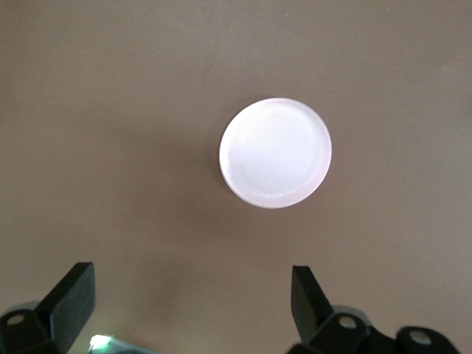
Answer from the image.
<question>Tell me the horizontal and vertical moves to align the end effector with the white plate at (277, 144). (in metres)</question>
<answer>right: 0.11 meters; up: 0.02 meters</answer>
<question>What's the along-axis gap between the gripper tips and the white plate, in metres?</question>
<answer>approximately 0.40 meters</answer>
